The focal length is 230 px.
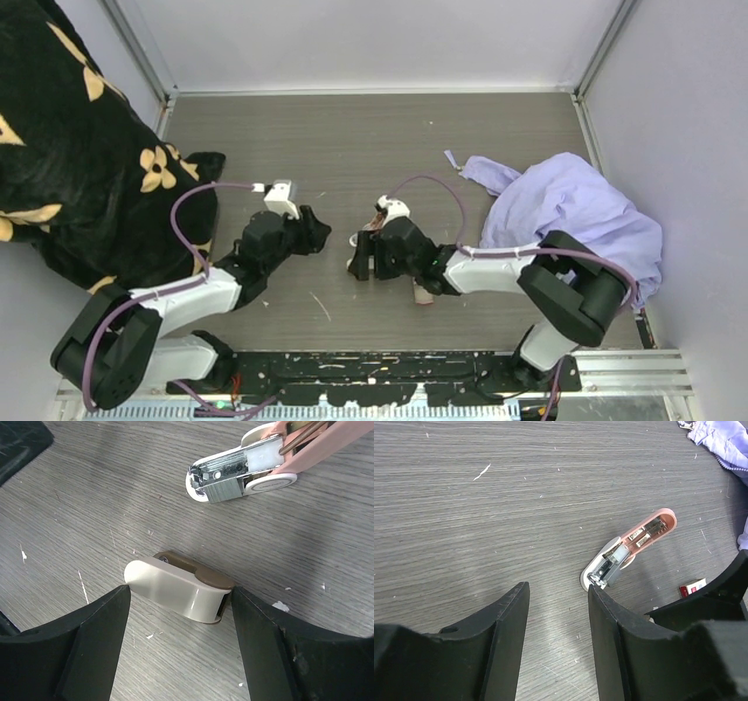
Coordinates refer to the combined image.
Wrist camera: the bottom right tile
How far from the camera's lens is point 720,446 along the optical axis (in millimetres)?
384

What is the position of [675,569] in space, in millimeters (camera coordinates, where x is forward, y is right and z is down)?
(296, 149, 10)

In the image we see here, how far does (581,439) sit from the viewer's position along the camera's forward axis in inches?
11.01

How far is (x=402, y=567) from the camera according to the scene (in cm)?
17.8

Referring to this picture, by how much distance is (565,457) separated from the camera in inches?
10.41

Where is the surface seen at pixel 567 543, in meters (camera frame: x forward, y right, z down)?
(0.241, 0.007, -0.020)

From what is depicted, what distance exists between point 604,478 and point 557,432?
0.253 feet

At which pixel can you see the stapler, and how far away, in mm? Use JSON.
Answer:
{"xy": [628, 549], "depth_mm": 244}

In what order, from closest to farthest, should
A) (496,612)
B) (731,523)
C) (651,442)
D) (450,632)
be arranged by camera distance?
(450,632)
(496,612)
(651,442)
(731,523)

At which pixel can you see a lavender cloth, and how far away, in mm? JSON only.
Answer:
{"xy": [724, 444], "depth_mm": 385}

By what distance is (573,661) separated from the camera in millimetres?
216

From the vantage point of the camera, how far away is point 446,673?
4.8 centimetres

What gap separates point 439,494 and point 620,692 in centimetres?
20.6

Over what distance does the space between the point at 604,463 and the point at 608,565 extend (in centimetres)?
13.6

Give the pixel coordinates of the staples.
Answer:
(692, 589)

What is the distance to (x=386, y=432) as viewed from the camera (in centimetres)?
19.3

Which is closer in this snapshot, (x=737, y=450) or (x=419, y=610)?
(x=419, y=610)

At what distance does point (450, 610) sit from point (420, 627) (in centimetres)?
2.4

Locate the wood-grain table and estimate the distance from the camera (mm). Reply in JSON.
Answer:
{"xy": [491, 508], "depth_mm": 216}

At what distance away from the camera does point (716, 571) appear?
33.0cm

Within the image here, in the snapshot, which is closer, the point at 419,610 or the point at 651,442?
the point at 419,610
